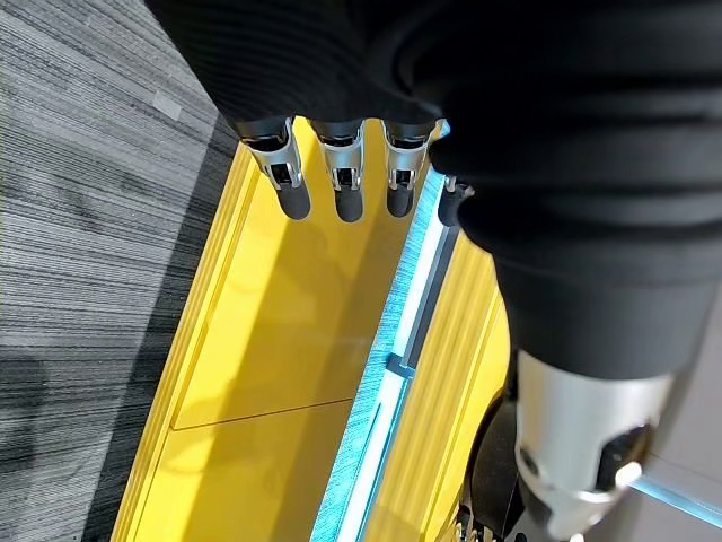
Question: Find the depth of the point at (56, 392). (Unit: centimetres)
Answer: About 52.4 cm.

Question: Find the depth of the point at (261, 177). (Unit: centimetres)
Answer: About 46.7 cm.

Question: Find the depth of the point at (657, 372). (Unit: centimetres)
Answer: About 6.1 cm.

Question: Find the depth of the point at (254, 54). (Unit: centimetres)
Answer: About 7.0 cm.

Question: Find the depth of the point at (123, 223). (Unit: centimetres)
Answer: About 55.0 cm.

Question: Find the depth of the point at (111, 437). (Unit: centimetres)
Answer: About 59.9 cm.

